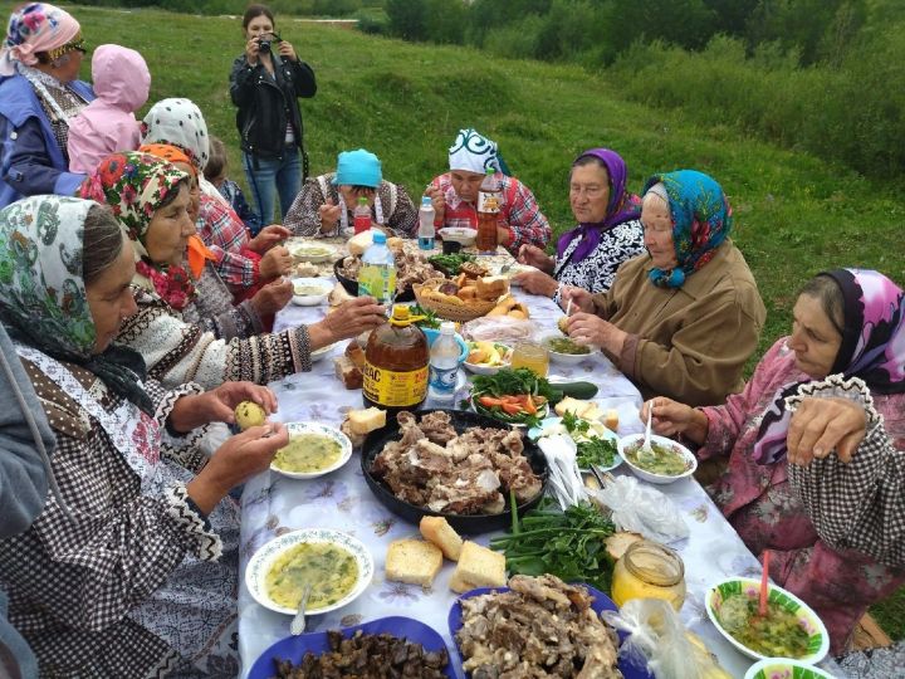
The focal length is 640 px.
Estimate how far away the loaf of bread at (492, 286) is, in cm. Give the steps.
Edge pixels: (475, 286), (509, 286)
Physical size ≈ 18.8 cm
Apparent size = 509 - 475 = 34 px
Depth = focal length × physical size / apparent size = 640 × 18.8 / 34 = 353.9 cm
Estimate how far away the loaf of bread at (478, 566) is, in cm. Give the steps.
Edge pixels: (450, 579), (507, 579)
Physical size ≈ 15.4 cm
Apparent size = 507 - 450 = 57 px
Depth = focal length × physical size / apparent size = 640 × 15.4 / 57 = 172.9 cm
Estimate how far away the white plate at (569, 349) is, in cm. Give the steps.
Edge pixels: (546, 336), (591, 357)
Physical size ≈ 24.8 cm
Apparent size = √((591 - 546)² + (357 - 336)²) = 50 px
Depth = focal length × physical size / apparent size = 640 × 24.8 / 50 = 317.4 cm
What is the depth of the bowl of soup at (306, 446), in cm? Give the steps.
Edge pixels: (277, 452), (352, 452)
Physical size ≈ 26.8 cm
Apparent size = 352 - 277 = 75 px
Depth = focal length × physical size / apparent size = 640 × 26.8 / 75 = 228.7 cm
